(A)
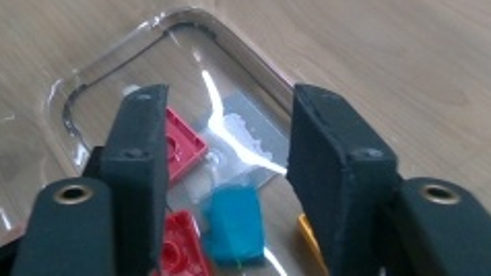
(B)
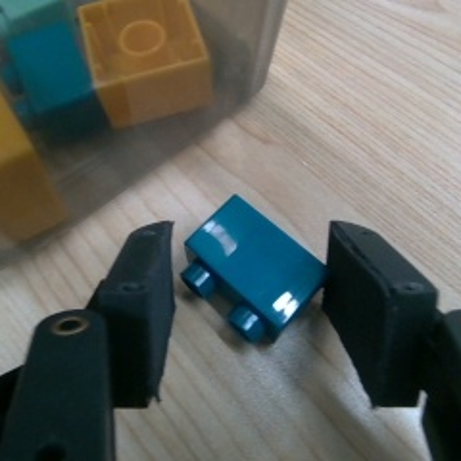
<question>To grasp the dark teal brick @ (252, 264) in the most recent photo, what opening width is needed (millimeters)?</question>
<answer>19 mm</answer>
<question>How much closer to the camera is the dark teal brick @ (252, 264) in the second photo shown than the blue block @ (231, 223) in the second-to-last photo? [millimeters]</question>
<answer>123 mm</answer>
